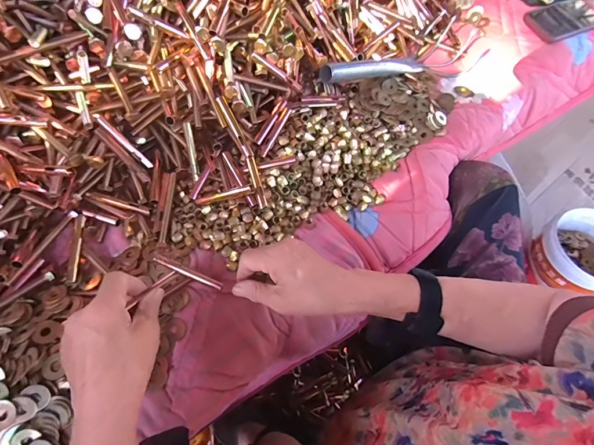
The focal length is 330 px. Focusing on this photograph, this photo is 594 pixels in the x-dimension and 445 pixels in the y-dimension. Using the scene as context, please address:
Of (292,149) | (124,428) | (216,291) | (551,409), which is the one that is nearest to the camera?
(551,409)

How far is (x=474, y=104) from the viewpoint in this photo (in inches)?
21.16

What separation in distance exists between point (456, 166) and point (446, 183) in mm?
48

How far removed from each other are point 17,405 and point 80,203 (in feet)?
0.748

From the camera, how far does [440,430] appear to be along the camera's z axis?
258 mm

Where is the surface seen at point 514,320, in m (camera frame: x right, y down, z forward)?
(0.193, 0.087, 0.289)

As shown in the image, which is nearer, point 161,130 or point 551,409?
point 551,409

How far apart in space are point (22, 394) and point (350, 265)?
359mm

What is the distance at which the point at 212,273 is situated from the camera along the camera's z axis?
408mm

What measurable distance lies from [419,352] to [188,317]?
32.1cm

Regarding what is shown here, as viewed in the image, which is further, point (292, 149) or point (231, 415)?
point (231, 415)

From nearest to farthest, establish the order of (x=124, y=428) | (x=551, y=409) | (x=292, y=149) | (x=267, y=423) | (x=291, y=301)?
(x=551, y=409), (x=124, y=428), (x=291, y=301), (x=292, y=149), (x=267, y=423)

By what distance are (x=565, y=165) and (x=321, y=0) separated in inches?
44.03

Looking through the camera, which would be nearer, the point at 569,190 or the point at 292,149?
the point at 292,149

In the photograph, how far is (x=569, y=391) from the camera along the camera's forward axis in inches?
9.17

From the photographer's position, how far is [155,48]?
0.408 meters

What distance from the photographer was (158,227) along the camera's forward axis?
41.7cm

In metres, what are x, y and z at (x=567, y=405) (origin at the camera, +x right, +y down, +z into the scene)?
(0.176, 0.120, 0.213)

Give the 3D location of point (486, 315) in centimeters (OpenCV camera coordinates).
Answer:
(17.2, 8.4, 29.5)

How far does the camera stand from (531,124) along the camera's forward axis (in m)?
0.629

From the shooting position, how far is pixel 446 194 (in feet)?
1.533

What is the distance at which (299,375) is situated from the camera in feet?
2.357

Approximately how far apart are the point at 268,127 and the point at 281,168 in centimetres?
6.1
